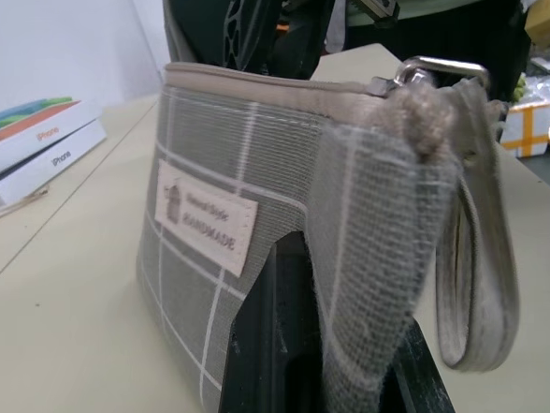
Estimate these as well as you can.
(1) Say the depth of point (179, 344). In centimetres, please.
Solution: I'd estimate 14.9 centimeters.
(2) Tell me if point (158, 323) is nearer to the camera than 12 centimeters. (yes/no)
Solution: no
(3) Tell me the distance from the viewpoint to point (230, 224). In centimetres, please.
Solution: Estimated at 11.8 centimeters.
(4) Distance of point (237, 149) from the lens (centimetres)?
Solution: 11.2 centimeters from the camera.
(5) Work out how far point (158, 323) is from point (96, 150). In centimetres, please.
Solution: 36.6 centimeters or so.
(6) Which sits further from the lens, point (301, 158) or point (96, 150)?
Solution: I think point (96, 150).
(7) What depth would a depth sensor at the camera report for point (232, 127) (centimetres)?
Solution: I'd estimate 11.3 centimeters.
